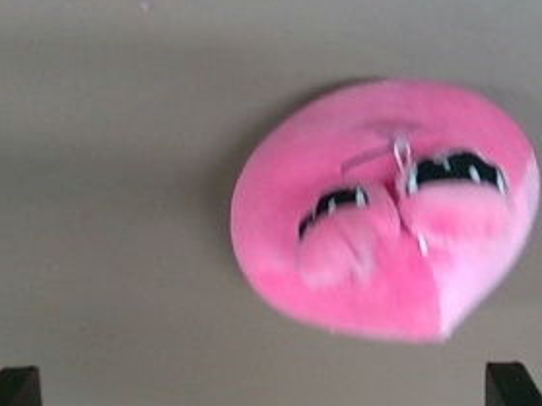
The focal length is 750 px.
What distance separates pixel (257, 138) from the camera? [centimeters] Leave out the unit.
53.0
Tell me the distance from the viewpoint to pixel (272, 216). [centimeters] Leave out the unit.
44.0
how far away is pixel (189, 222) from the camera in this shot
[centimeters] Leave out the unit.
55.3
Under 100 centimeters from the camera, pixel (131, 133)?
Yes.
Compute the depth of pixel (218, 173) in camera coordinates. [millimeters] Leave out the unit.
540
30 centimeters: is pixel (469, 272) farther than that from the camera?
Yes.
